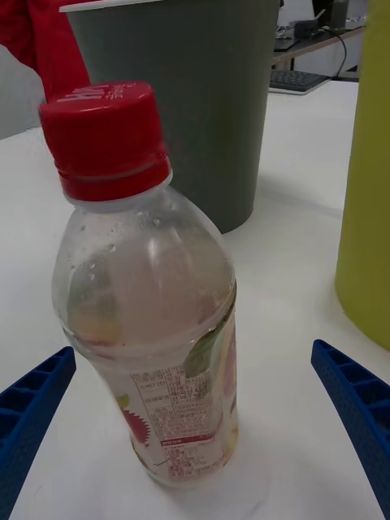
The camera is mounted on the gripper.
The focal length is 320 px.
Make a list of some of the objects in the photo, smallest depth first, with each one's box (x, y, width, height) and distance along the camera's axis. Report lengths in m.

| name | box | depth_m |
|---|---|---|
| plastic bottle | [41, 83, 197, 404] | 0.092 |
| yellow-green container | [336, 0, 54, 349] | 0.241 |
| dark green bucket | [67, 0, 213, 232] | 0.253 |
| black keyboard | [270, 70, 61, 23] | 0.840 |

